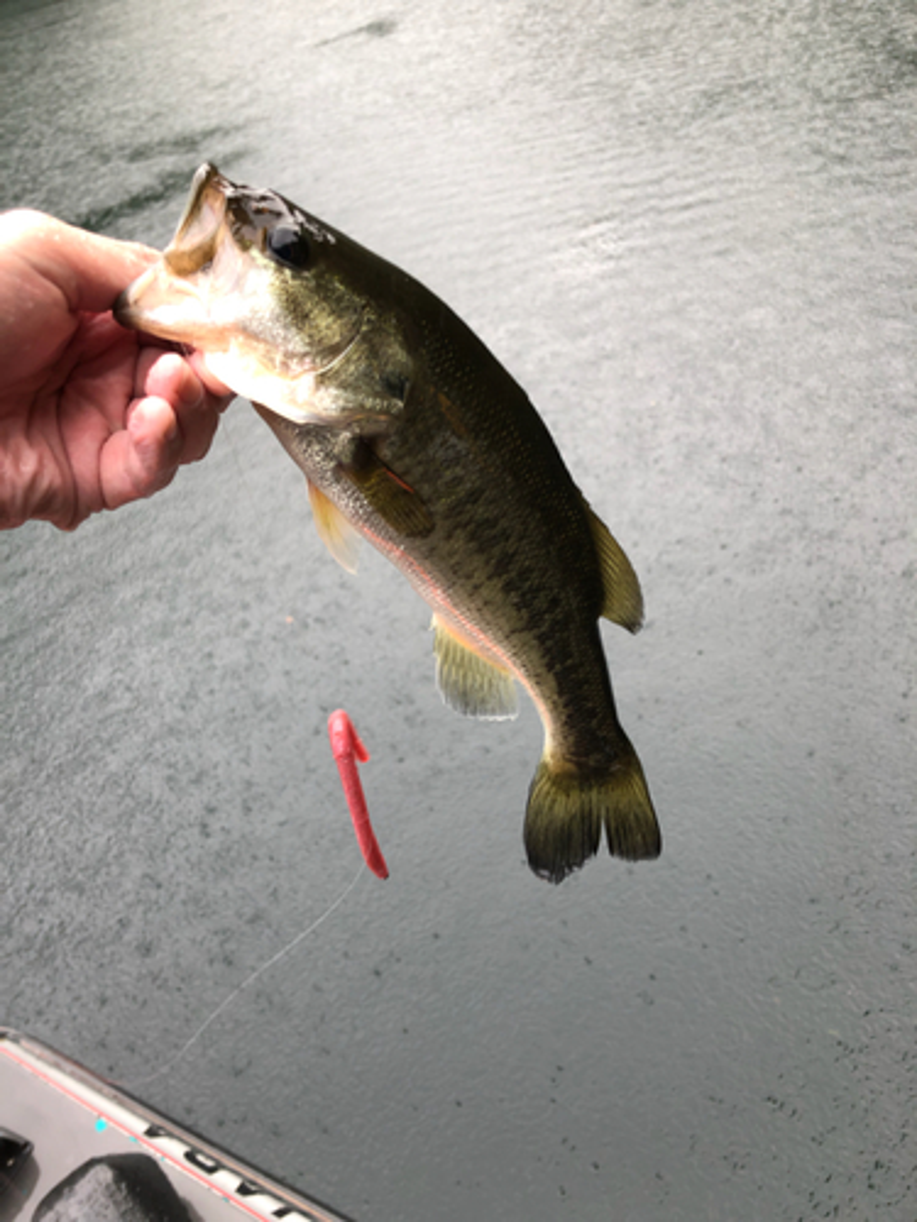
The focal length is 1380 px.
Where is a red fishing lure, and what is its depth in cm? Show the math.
Position in the image: (353, 788)
Endpoints: (338, 709), (377, 876)
Apparent span = √((377 - 338)² + (876 - 709)²) = 171 px
Real span ≈ 7.0 cm
Depth = focal length · real span / apparent span = 1380 · 7.0 / 171 = 56.5 cm
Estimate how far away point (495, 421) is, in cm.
39.5
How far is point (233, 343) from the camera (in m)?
0.384
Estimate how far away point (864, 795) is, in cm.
66.0
